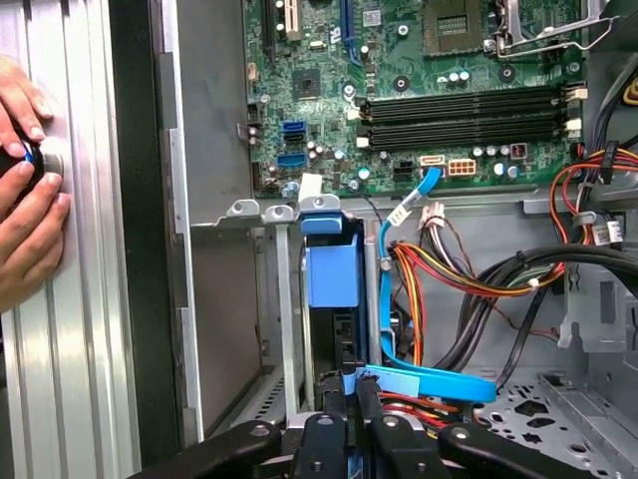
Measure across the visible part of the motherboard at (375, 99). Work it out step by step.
Physical span ≈ 23.9 cm
Edges: (248, 99), (579, 99)
Apparent span = 579 - 248 = 331 px
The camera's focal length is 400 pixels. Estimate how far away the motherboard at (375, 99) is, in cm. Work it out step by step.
Depth = focal length · physical span / apparent span = 400 · 23.9 / 331 = 28.9 cm
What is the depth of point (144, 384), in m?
0.17
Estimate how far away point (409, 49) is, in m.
0.29
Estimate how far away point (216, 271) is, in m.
0.25
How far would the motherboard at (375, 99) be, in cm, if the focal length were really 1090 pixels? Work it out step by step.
Depth = focal length · physical span / apparent span = 1090 · 23.9 / 331 = 78.7 cm
